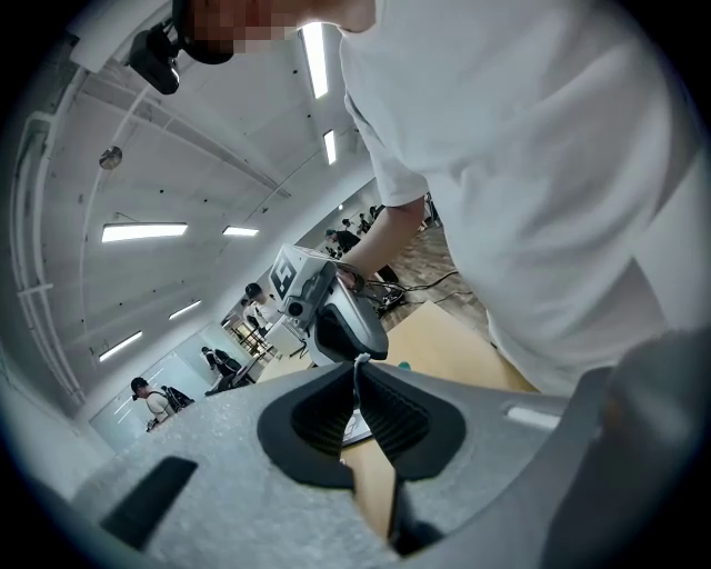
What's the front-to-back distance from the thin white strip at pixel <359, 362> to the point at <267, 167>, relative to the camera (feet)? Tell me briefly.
9.2 ft behind.
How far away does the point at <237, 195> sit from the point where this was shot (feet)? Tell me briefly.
Around 10.0 ft.
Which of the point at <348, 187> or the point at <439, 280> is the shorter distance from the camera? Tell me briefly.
The point at <439, 280> sits closer.
